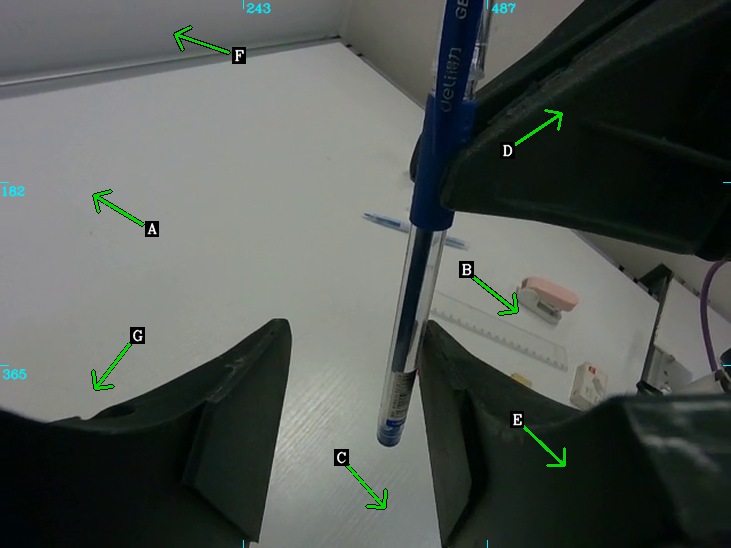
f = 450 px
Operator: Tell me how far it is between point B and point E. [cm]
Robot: 52.4 cm
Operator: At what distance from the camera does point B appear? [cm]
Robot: 54.3 cm
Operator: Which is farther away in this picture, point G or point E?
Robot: point G
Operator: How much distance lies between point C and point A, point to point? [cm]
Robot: 37.3 cm
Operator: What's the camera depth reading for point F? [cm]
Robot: 61.2 cm
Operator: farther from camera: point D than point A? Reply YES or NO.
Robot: NO
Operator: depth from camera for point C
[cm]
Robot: 34.1 cm
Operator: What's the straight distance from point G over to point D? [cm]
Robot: 34.0 cm
